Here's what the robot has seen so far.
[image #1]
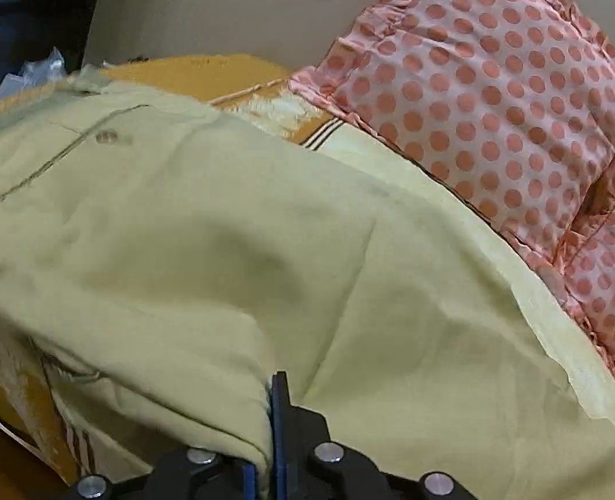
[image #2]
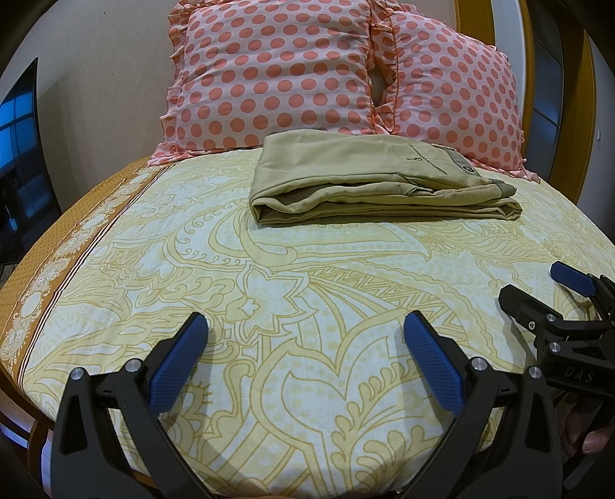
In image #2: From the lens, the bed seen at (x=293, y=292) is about 133 mm away.
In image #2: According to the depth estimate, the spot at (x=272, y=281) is 140 mm from the camera.
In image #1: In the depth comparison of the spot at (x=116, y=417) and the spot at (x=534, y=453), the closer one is the spot at (x=116, y=417).
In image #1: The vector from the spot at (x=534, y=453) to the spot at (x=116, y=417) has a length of 247 mm.
